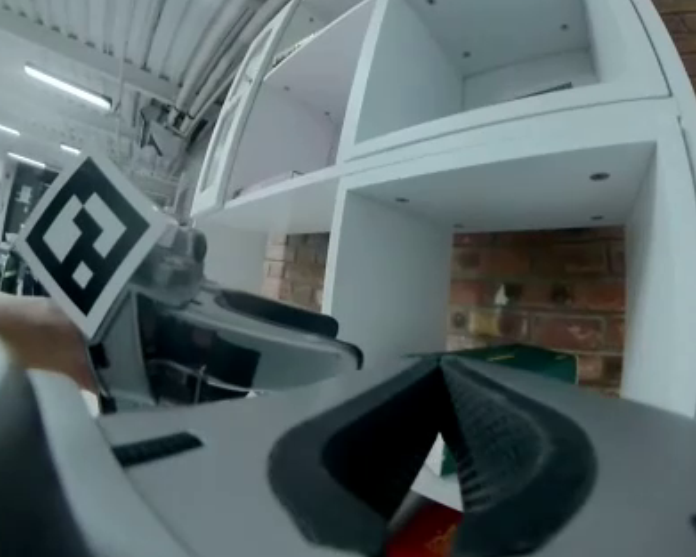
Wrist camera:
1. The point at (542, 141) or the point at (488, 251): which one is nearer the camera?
point at (542, 141)
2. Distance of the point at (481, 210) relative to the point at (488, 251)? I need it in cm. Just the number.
21.4
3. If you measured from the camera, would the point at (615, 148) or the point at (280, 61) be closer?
point at (615, 148)
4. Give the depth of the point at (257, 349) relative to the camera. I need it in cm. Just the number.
12.9
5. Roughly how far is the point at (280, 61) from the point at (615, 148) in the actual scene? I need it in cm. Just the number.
67.0
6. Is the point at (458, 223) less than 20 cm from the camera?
No.
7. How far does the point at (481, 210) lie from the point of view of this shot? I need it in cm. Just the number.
25.6
